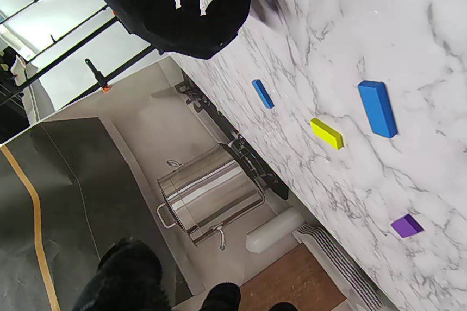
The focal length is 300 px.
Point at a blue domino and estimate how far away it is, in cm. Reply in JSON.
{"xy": [372, 89], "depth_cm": 20.3}
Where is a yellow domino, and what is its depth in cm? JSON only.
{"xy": [322, 129], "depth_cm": 32.4}
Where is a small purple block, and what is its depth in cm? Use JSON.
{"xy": [406, 225], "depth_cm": 30.2}
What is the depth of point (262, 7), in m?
0.27
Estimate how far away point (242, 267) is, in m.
0.74
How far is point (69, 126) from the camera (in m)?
1.04
